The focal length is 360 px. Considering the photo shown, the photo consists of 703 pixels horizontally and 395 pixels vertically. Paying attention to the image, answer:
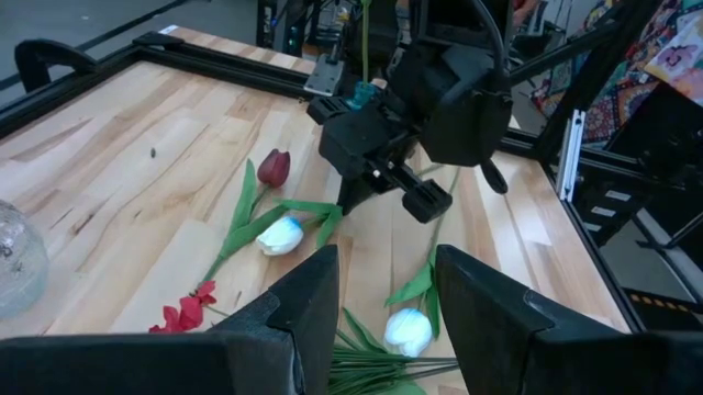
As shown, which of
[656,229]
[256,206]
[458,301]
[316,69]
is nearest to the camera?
[458,301]

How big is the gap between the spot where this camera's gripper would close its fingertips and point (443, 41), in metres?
0.212

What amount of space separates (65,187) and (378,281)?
0.335 metres

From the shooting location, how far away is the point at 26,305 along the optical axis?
26.5 cm

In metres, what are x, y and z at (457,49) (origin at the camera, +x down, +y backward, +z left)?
(-0.110, -0.257, -0.074)

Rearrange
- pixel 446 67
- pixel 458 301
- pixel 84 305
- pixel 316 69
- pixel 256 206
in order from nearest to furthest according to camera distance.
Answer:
pixel 458 301, pixel 446 67, pixel 84 305, pixel 256 206, pixel 316 69

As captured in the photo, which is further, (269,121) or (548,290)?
(269,121)

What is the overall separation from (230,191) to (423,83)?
0.256 m

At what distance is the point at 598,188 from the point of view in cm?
66.2

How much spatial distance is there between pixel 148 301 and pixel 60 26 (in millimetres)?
3103

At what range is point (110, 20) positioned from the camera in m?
2.700

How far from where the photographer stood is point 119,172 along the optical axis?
0.393 meters

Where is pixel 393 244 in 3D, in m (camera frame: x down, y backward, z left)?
(0.049, -0.408, -0.044)

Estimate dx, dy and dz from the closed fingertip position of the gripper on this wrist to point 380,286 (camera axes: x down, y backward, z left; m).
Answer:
(0.067, -0.248, -0.016)

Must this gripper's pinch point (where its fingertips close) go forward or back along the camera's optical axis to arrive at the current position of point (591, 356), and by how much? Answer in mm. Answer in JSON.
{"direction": "back", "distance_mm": 64}

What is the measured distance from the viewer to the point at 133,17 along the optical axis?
2.838 m

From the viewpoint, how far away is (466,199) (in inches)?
19.96

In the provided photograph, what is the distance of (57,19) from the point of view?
249.4 centimetres

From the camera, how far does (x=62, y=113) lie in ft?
1.461

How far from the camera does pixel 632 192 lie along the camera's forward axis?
66.2cm

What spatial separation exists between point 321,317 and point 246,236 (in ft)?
0.996

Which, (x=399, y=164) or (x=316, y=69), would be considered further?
(x=316, y=69)

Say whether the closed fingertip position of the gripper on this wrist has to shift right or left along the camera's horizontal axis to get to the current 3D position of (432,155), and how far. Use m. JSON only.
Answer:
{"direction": "right", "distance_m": 0.046}

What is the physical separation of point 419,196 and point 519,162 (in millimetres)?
383

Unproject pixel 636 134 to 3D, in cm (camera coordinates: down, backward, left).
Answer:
(-43.0, -226.4, -181.0)

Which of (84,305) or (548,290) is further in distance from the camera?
(548,290)

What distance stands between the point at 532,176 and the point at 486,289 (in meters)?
0.597
